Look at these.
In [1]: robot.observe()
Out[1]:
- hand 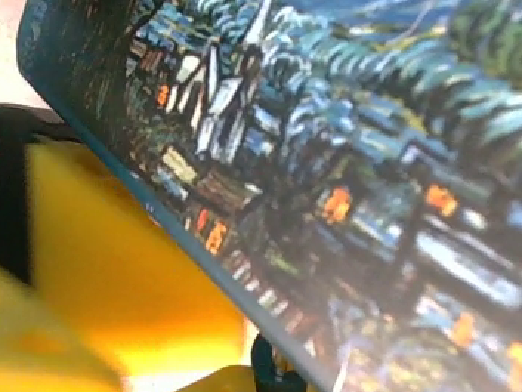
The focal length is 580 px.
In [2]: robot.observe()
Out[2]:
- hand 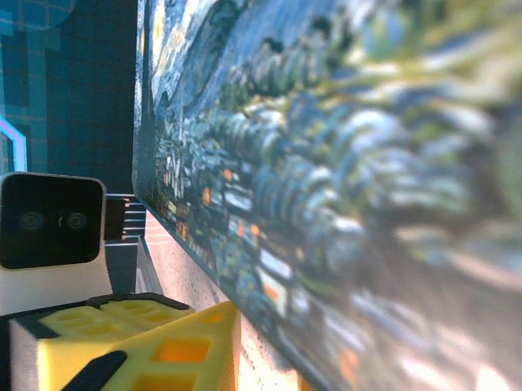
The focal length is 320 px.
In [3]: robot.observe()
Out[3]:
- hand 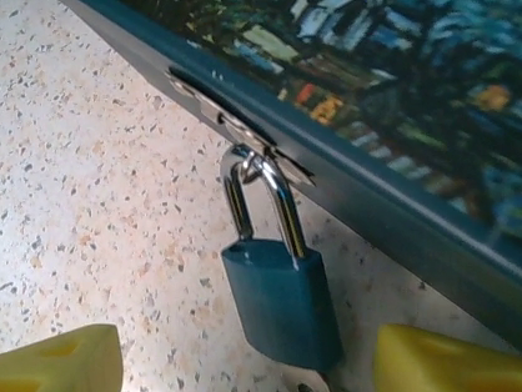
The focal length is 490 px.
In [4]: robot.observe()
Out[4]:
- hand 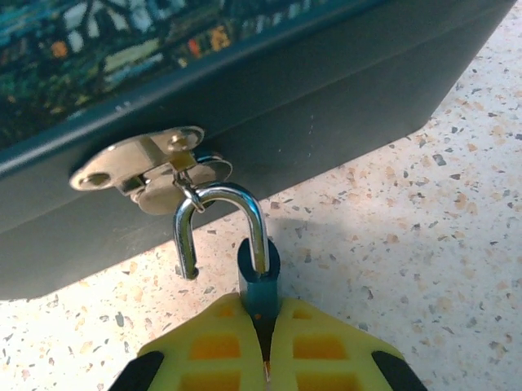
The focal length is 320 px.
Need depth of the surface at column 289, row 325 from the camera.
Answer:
The surface at column 289, row 325 lies at roughly 7.4 cm from the camera.
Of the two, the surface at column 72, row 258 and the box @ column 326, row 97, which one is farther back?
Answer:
Between the surface at column 72, row 258 and the box @ column 326, row 97, the more distant from the lens is the surface at column 72, row 258.
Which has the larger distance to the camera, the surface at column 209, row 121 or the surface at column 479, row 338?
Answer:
Of the surface at column 209, row 121 and the surface at column 479, row 338, the more distant from the viewpoint is the surface at column 479, row 338.
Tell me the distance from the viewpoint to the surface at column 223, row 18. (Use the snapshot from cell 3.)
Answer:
Looking through the camera, the surface at column 223, row 18 is about 6.9 cm away.
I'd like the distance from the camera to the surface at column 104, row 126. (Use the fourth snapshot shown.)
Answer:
The depth at the surface at column 104, row 126 is 5.1 cm.
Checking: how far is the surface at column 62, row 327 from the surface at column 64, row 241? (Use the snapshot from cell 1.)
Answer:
As the crow flies, the surface at column 62, row 327 to the surface at column 64, row 241 is 4.8 cm.
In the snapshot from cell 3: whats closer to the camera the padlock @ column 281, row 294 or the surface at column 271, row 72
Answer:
Of the padlock @ column 281, row 294 and the surface at column 271, row 72, the camera is closer to the surface at column 271, row 72.
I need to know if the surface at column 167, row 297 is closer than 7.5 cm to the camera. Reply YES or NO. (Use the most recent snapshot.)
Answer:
NO
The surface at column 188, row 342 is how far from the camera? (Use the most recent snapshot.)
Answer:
The surface at column 188, row 342 sits 6.8 cm from the camera.
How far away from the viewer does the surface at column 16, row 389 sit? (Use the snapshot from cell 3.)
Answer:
In camera coordinates, the surface at column 16, row 389 has a depth of 7.2 cm.
